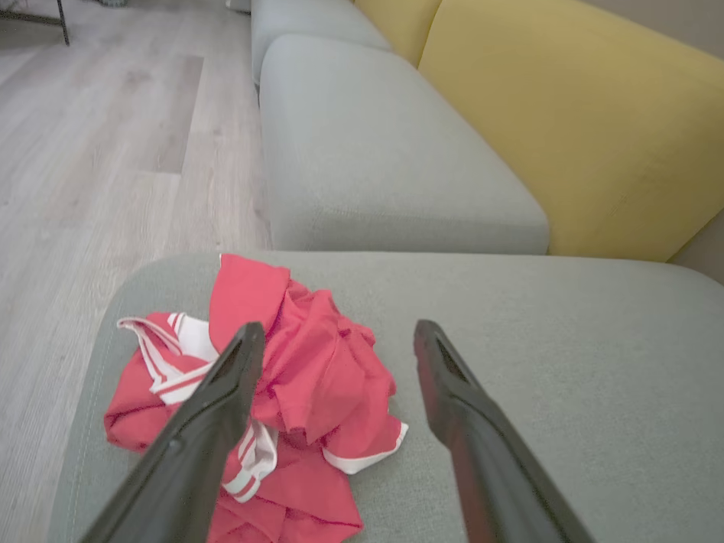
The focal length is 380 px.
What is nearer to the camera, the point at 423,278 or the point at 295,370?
the point at 295,370

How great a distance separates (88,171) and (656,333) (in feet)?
4.804

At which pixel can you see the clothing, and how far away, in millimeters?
[306,379], 292 millimeters

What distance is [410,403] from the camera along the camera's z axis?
39.9 centimetres

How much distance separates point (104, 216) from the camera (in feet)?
3.312

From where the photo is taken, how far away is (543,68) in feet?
2.780

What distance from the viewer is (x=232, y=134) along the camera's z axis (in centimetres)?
156.1

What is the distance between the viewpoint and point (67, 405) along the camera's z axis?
2.071 feet

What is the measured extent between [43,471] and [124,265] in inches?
18.95

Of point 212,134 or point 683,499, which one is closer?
point 683,499

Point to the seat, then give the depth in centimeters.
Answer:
[573,341], 55.9 centimeters

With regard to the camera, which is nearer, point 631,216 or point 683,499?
point 683,499

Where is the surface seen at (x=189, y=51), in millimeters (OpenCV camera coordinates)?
(-1042, -1328, 2209)

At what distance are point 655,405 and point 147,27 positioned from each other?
10.304 feet

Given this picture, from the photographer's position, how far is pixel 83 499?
0.279m

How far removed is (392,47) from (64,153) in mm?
1257

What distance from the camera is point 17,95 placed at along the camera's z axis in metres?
1.369

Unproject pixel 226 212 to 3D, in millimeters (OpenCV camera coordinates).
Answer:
(-426, -182, 1167)

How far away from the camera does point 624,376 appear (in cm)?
53.9
